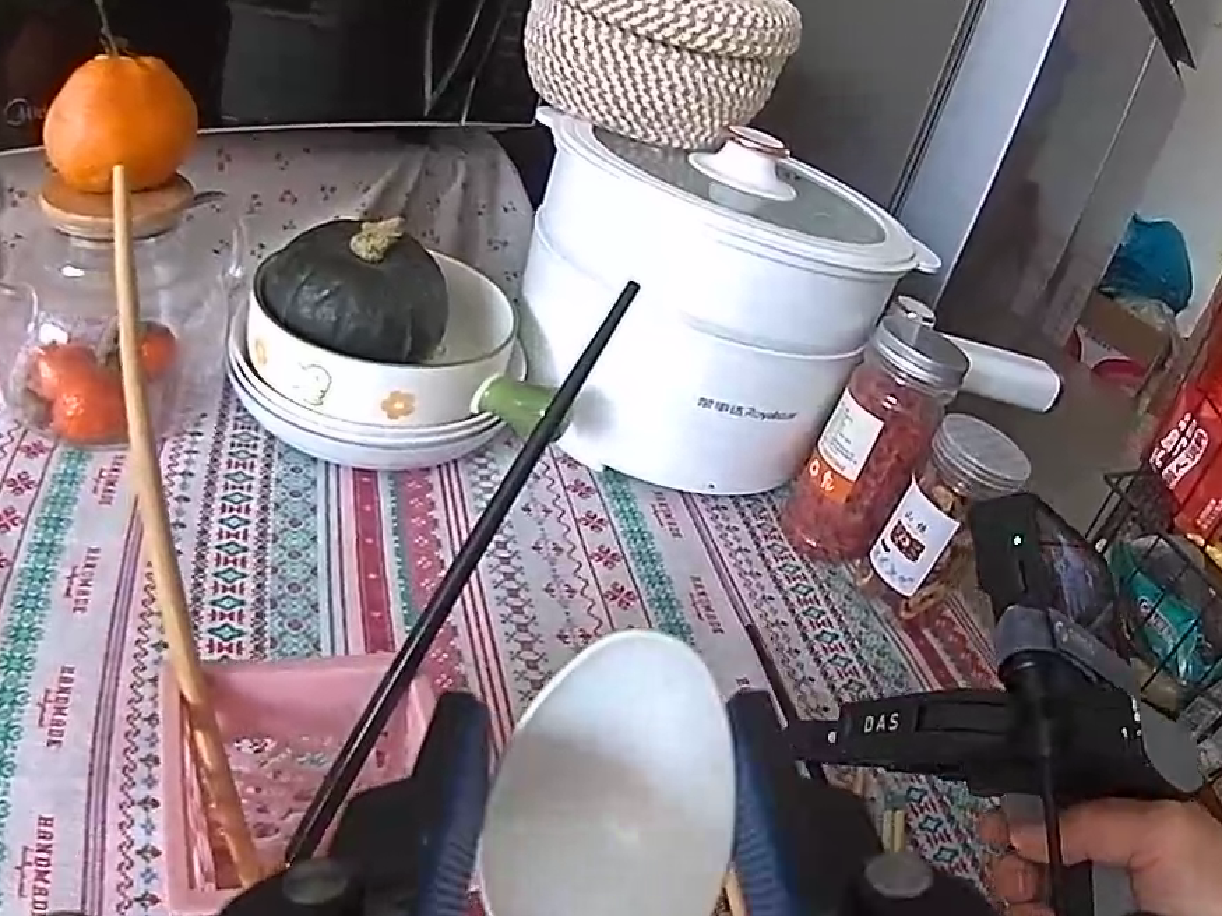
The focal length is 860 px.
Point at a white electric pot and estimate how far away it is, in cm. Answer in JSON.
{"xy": [766, 275], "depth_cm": 41.3}
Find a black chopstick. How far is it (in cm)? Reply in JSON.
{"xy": [401, 672], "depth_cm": 22.9}
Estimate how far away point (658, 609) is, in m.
0.434
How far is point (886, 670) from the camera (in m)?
0.447
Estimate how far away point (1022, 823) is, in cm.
24.7
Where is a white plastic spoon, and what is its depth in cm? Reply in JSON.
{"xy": [611, 792], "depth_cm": 11.8}
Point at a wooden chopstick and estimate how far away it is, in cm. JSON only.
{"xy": [207, 754], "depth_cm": 21.0}
